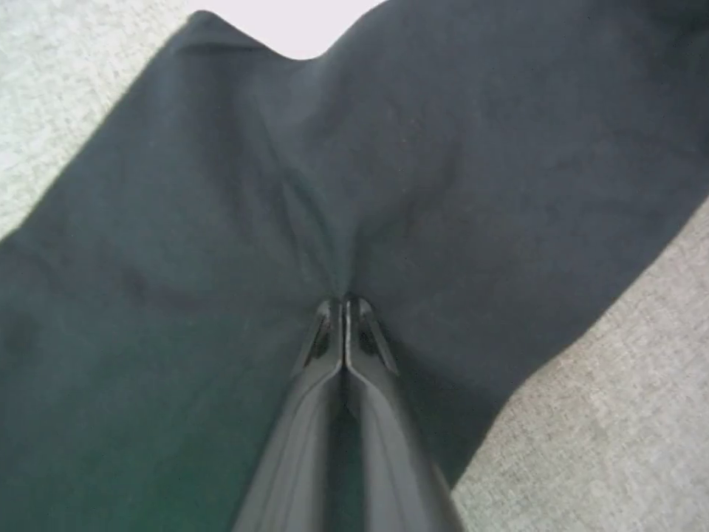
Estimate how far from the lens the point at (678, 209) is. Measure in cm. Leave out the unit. 11.6
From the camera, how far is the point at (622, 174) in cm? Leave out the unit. 11.4
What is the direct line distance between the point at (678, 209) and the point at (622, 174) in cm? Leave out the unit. 2.3
